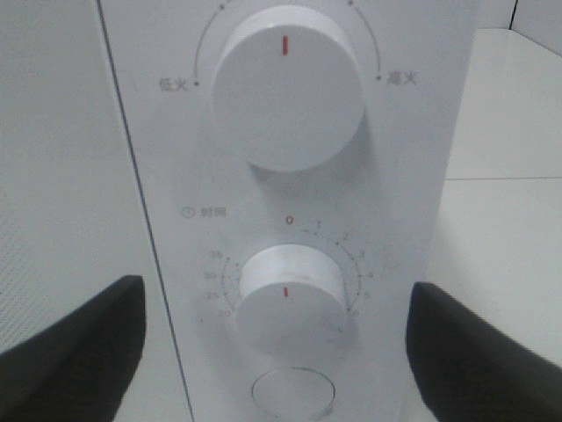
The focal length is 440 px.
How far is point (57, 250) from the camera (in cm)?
15.0
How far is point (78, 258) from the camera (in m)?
0.152
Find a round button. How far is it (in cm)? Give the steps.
Position in the image: (293, 394)
Opposite edges: (252, 394), (335, 394)
Size in the image = 335 − 252 = 83 px
Actual size ≈ 3.5 cm
Depth = focal length × actual size ÷ size in the image = 440 × 3.5 ÷ 83 = 18.6 cm
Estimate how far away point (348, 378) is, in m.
0.182
